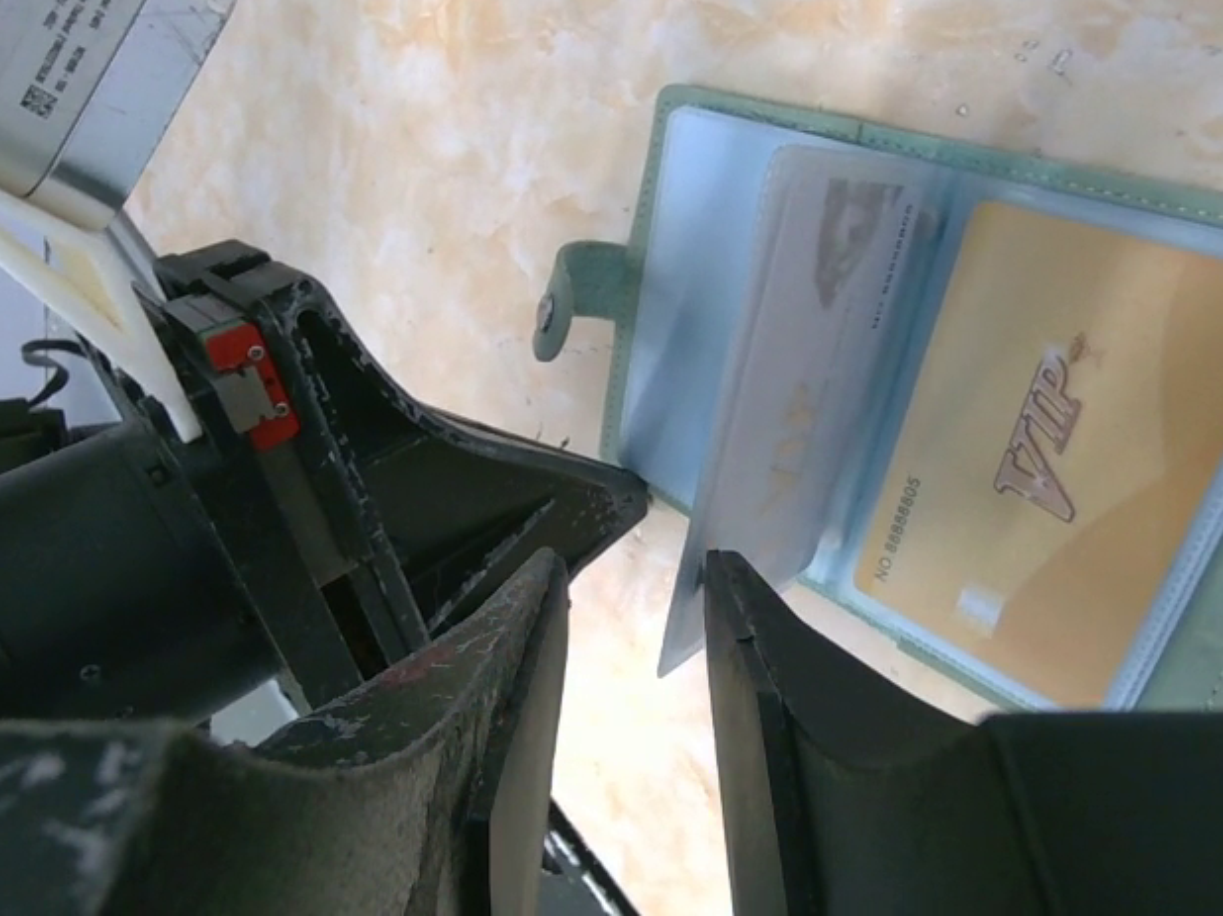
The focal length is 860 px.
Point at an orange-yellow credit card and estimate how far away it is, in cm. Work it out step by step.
Location: (1107, 331)
Edges: (996, 671), (1140, 238)
Size in pixels = sqrt((1140 - 996)^2 + (671 - 238)^2) = 456 px
Real size ≈ 9.0 cm
Depth = focal length * real size / size in pixels = 860 * 9.0 / 456 = 17.0 cm
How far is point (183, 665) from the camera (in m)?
0.145
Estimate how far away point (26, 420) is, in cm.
37.6
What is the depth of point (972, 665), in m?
0.184
